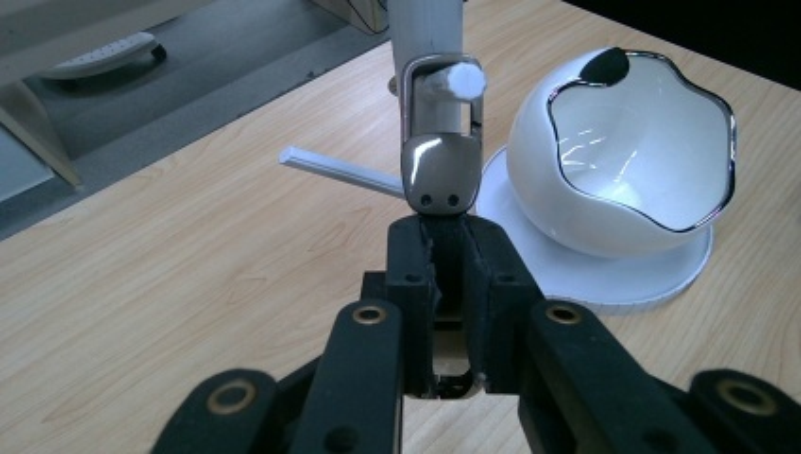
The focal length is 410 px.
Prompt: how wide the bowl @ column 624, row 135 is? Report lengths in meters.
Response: 0.135 meters

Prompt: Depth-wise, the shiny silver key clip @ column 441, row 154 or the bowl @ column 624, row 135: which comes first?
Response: the shiny silver key clip

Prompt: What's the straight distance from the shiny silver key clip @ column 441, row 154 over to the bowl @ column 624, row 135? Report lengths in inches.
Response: 10.5 inches

